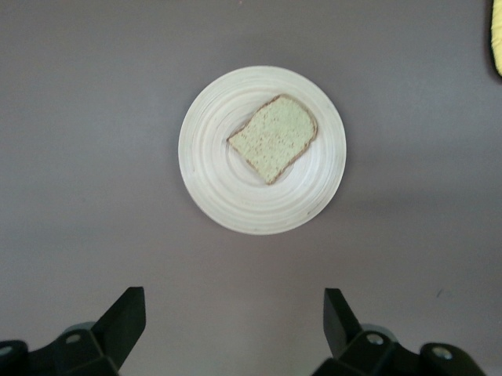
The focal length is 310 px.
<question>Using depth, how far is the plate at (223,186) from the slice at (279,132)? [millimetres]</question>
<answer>146 millimetres</answer>
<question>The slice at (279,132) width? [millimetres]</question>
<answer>140 millimetres</answer>
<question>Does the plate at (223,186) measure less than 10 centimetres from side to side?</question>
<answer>no</answer>
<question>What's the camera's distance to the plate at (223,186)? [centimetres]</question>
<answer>58.4 centimetres</answer>
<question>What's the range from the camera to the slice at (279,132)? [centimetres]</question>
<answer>54.5 centimetres</answer>
